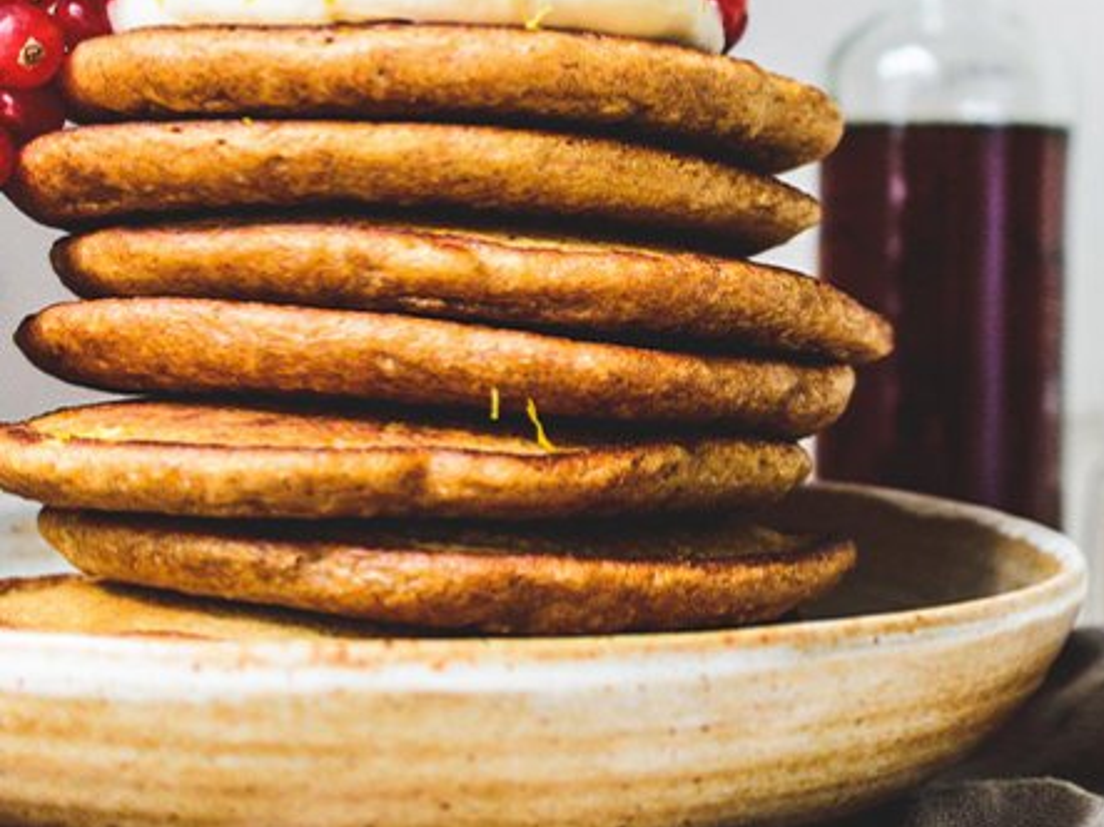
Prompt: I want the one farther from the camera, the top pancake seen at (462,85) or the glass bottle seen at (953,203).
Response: Probably the glass bottle.

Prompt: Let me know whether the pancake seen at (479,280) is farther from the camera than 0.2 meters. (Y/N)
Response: Y

